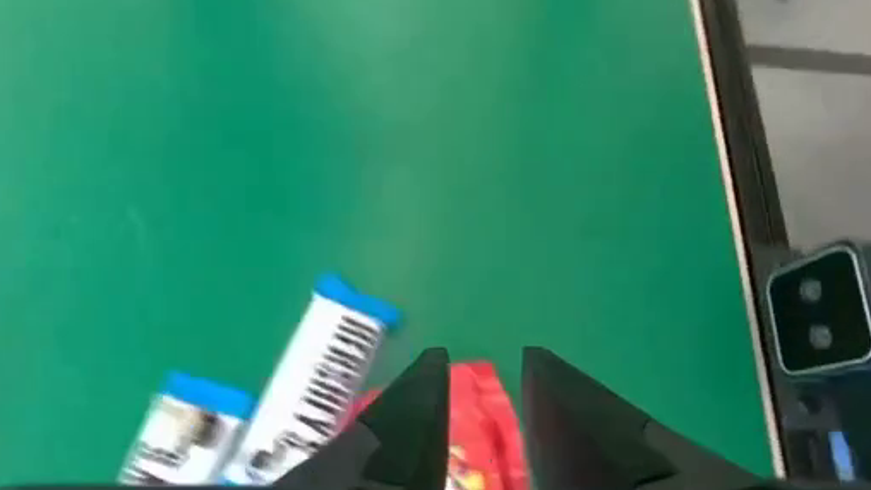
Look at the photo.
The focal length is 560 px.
[request] Please tell me how far I should go up or down in the gripper frame to center on the red packet at <477, 463>.
A) down: 7.1 cm B) up: 7.1 cm
[reply] A)
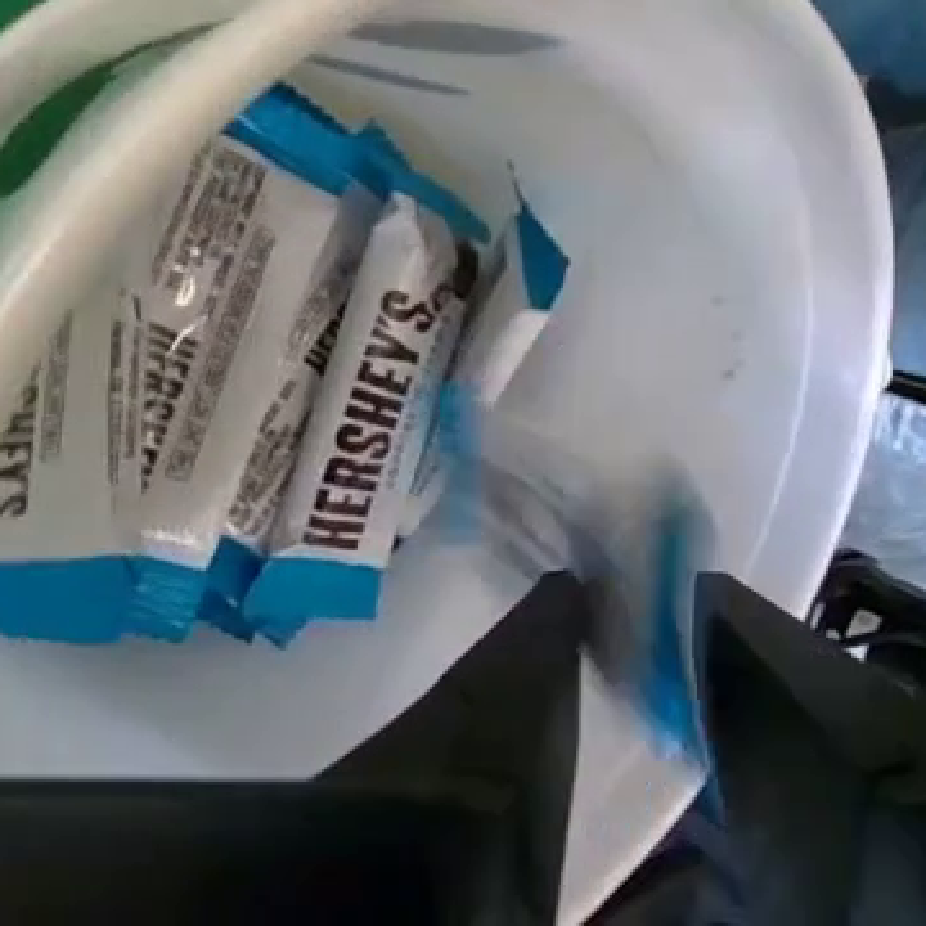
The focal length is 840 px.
[request] Please tell me how far I should go up or down in the gripper frame to center on the white bucket at <772, 307>.
A) up: 3.2 cm B) down: 3.2 cm
[reply] A)
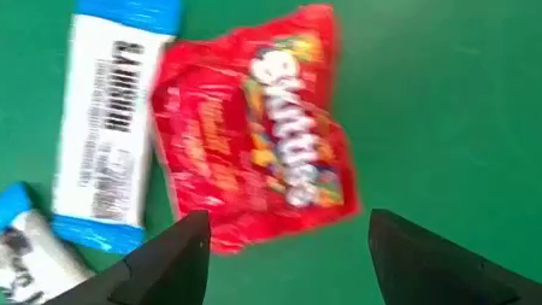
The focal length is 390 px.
[request] Please tell me how far I should go up or down in the gripper frame to center on the white-and-blue bar at <112, 122>.
A) up: 2.2 cm B) down: 2.2 cm
[reply] A)
